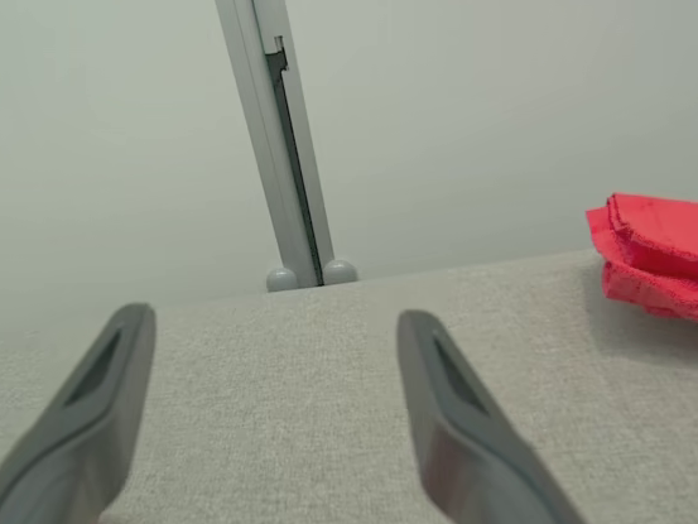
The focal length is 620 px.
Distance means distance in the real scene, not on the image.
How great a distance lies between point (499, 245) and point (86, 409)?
685 millimetres

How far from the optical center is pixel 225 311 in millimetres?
445

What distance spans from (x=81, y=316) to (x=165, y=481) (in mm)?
593

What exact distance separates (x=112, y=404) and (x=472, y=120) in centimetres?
63.0

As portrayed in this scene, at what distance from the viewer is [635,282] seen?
0.30 meters

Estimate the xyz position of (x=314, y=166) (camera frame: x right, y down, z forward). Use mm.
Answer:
(-40, -109, 698)

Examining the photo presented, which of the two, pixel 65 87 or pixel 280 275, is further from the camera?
pixel 280 275

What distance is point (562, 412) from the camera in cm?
28.5

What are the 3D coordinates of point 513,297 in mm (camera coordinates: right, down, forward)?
(100, 21, 395)

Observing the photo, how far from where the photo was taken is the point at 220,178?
0.70 metres

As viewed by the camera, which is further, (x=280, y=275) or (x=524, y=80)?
(x=280, y=275)

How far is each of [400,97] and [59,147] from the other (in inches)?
15.43

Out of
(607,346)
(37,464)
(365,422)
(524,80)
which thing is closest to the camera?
(37,464)

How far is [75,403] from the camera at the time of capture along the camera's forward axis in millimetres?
80

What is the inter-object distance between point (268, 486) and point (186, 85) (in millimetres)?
509

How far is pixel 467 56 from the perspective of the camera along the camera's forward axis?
63.8 cm

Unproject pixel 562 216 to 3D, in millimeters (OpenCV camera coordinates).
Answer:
(232, -51, 712)

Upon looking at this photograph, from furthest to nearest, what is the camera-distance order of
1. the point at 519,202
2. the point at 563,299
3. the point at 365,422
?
the point at 519,202, the point at 563,299, the point at 365,422

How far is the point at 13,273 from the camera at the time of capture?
774 mm

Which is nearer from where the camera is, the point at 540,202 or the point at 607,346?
the point at 607,346

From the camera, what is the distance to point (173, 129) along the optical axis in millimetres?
680

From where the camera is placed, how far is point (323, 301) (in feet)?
1.42

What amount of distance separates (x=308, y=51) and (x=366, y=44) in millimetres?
59
